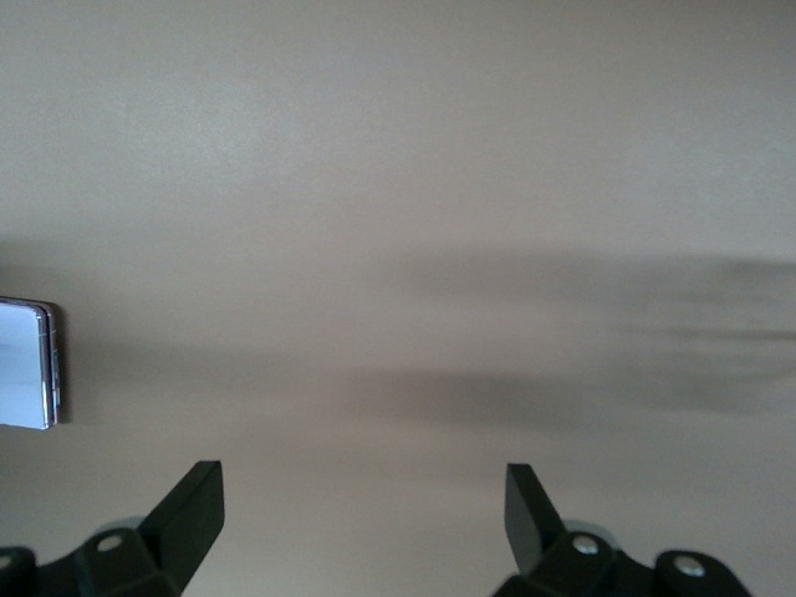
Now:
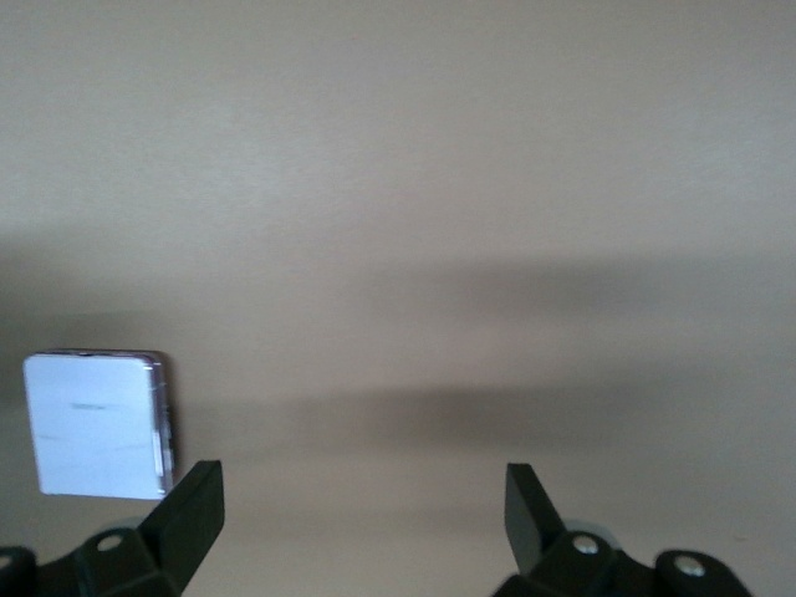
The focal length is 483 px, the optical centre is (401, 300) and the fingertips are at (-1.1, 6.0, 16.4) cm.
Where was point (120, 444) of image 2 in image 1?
[9, 380]
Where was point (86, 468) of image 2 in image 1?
out of view
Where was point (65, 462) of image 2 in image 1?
out of view
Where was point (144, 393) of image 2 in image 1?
[35, 338]
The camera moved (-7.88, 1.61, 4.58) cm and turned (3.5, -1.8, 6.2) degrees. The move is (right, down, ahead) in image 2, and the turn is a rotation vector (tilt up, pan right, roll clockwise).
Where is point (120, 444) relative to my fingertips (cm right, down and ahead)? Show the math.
Match in image 1: (9, 380)
Lens distortion: small
Corrected for the turn = (9, 380) rotated by (-3.5, 1.8, -6.2) degrees = (40, 449)
Shift in x = 40 − 120 = -80 px
Pixels from centre = 40 − 401 = -361 px
Depth = (focal length × move right − pixels from centre × move ahead) / shift = (483 × (-7.88) − (-361) × 4.58) / (-80) = (-3806.04 − (-1653.38)) / (-80) = -2152.66 / (-80) = 26.9 cm
Right of the camera ≈ -15.8 cm
Down from the camera ≈ 8.2 cm
Offset = (right, down, depth) − fingertips = (-15.8, 8.2, 26.9) − (-1.1, 6.0, 16.4) = (-14.7, 2.2, 10.5) cm
Would the fingertips close on that exact spot? no
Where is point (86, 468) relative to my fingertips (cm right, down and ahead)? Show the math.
Match in image 1: out of view, so can't triangulate
Depth by eye ≈ 27.1 cm
Right of the camera ≈ -17.9 cm
Down from the camera ≈ 9.5 cm
Offset = (right, down, depth) − fingertips = (-17.9, 9.5, 27.1) − (-1.1, 6.0, 16.4) = (-16.8, 3.5, 10.7) cm
Would the fingertips close on that exact spot? no
